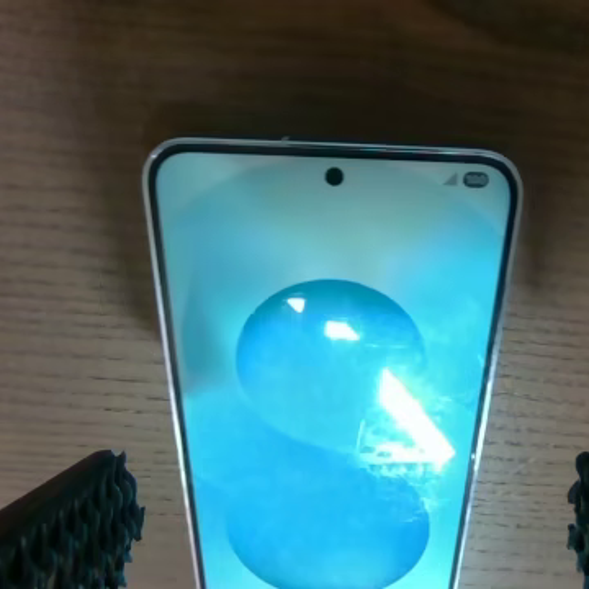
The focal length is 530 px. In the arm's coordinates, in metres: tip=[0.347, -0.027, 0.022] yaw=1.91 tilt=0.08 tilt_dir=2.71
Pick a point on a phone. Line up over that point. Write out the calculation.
Phone: pixel (347, 490)
Spot straight below the gripper: (353, 407)
Error right in the picture: about -0.002 m
Error up in the picture: about -0.024 m
Picture right, in the arm's axes = (cos(yaw), sin(yaw)) = (cos(1.91), sin(1.91)) = (-0.333, 0.943)
Picture up, in the arm's axes = (-sin(yaw), cos(yaw)) = (-0.943, -0.333)
Move = error right * picture right + error up * picture up = -0.002 * (-0.333, 0.943) + (-0.024) * (-0.943, -0.333) = (0.023, 0.006) m
New position = tip + move = (0.347, -0.027) + (0.023, 0.006) = (0.370, -0.021) m
Distance to move = sqrt(0.023^2 + 0.006^2) = 0.024 m
Lined up before moving (within 0.02 m)? 0.024 >= 0.02, so no
